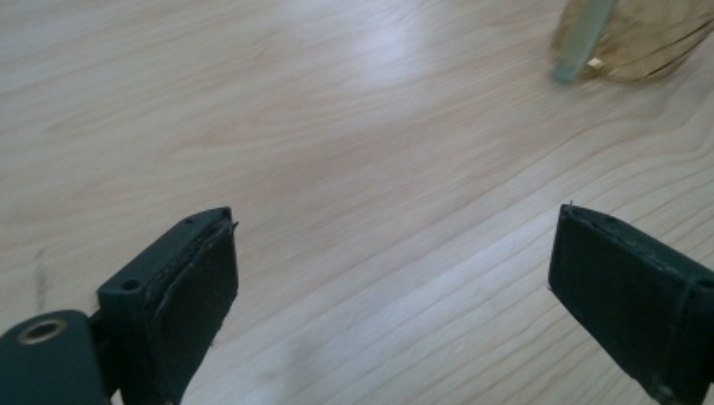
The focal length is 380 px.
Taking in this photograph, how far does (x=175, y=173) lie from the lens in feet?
0.629

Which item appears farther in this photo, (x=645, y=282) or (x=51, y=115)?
(x=51, y=115)

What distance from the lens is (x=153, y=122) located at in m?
0.211

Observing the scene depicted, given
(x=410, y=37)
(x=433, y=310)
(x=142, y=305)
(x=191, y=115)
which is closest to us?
(x=142, y=305)

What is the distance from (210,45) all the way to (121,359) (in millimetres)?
231

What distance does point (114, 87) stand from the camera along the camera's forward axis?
22.8cm

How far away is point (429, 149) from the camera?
195mm

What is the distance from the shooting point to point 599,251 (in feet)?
0.256

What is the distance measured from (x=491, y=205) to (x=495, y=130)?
4.7 centimetres

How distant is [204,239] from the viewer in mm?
79

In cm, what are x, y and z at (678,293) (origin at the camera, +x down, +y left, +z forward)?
(1.5, -5.4, 6.2)

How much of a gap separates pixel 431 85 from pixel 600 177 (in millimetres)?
101

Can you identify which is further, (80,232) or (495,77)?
(495,77)

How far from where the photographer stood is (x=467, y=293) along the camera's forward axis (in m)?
0.155

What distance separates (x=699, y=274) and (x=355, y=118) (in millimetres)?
167

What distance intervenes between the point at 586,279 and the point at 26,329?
0.105 meters

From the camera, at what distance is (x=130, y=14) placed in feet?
0.875

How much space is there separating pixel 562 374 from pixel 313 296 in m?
0.098

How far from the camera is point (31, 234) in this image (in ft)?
0.577

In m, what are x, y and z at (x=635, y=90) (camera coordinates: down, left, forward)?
(-0.063, -0.158, 0.212)

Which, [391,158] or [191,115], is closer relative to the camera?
[391,158]

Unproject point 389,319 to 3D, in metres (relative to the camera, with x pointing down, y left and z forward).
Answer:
(0.047, -0.013, 0.150)

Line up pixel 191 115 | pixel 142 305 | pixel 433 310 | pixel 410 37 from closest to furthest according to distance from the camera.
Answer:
pixel 142 305 < pixel 433 310 < pixel 191 115 < pixel 410 37
